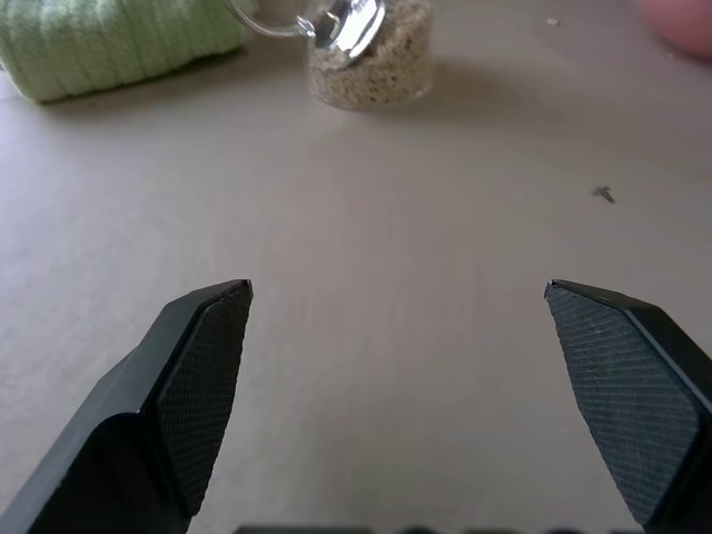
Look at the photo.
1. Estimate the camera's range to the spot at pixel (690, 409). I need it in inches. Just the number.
2.4
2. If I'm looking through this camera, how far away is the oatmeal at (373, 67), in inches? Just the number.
8.4
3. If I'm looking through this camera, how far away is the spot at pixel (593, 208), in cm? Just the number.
16.1
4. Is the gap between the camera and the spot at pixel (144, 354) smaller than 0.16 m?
yes
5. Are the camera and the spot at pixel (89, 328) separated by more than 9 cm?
yes
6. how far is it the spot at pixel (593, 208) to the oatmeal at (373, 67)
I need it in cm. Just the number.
12.1
